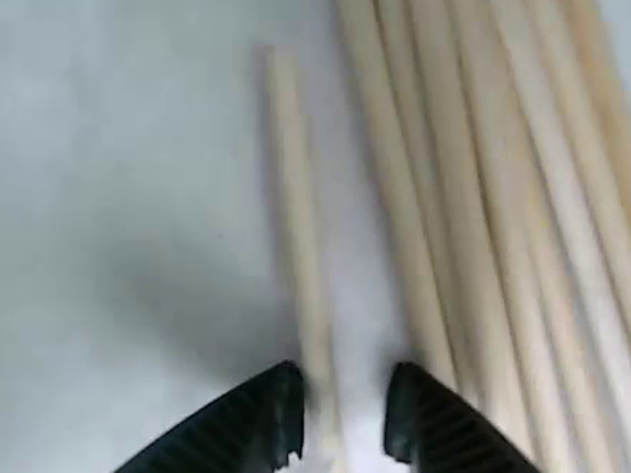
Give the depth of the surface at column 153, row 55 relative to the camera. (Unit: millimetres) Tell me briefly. Close to 127 mm.
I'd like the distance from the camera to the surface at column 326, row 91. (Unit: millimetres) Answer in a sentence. I'd say 130 mm.
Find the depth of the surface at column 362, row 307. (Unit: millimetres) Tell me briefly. About 139 mm.
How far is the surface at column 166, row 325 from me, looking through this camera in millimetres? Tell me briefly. 137 mm.
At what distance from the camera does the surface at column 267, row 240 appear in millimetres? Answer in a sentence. That's 135 mm.
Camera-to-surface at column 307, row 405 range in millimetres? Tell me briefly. 141 mm from the camera.
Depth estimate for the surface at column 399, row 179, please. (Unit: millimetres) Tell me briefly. 131 mm, roughly.
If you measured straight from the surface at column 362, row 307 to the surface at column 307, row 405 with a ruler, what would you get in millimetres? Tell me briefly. roughly 25 mm
